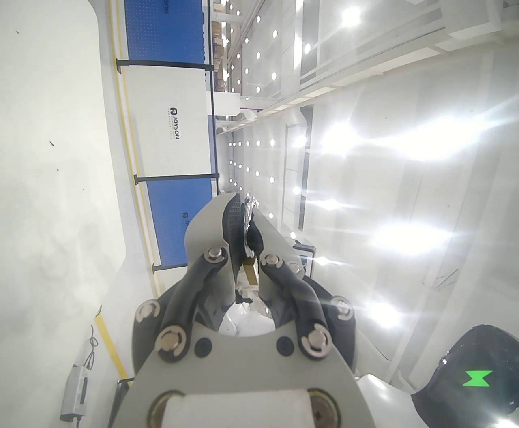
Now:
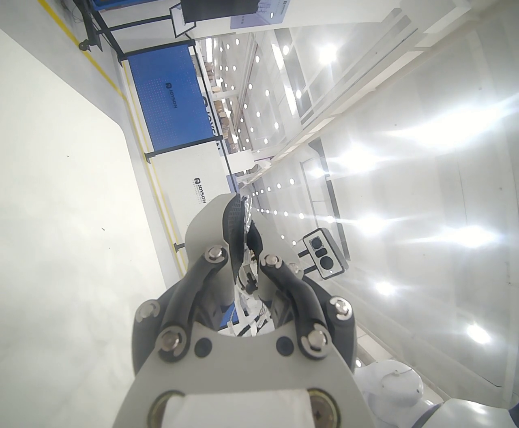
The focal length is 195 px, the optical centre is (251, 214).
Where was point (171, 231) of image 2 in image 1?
[133, 160]
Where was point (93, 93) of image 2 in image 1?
out of view
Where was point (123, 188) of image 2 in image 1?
[86, 97]
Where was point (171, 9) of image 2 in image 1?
out of view
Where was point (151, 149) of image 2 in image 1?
[126, 56]
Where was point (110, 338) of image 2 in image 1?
[53, 274]
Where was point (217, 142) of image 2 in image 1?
[205, 73]
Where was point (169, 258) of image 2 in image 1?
[127, 190]
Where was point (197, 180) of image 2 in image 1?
[173, 110]
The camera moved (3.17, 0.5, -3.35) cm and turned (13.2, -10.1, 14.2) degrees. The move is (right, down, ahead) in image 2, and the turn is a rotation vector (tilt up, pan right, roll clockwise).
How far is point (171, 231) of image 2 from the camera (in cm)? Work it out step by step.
Match in image 1: (133, 160)
Lens distortion: small
Corrected for the turn = (133, 160) rotated by (-13.2, 10.1, -14.2) degrees = (174, 232)
Parallax in x = 174 - 171 = 3 px, too small to triangulate
Depth ~ 308.4 cm
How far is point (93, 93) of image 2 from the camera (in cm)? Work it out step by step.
Match in image 1: out of view, so can't triangulate
Depth ~ 182.1 cm
